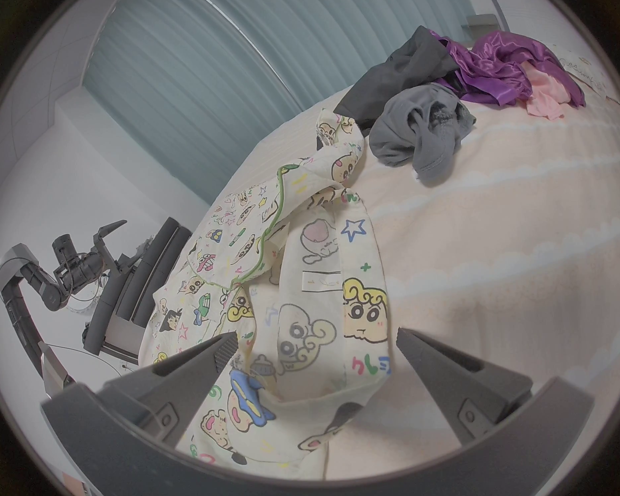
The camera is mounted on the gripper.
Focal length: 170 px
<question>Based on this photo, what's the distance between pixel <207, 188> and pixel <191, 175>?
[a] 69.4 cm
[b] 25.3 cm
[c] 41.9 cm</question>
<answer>b</answer>
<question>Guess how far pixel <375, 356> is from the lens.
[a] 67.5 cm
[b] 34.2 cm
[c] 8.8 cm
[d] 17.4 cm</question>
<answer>c</answer>
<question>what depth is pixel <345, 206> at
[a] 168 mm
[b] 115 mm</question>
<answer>a</answer>
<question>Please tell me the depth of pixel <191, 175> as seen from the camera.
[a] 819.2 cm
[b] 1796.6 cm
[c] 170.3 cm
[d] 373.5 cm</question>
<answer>c</answer>
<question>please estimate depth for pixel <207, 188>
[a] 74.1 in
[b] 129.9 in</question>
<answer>a</answer>
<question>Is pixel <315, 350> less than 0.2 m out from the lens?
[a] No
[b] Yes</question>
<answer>b</answer>
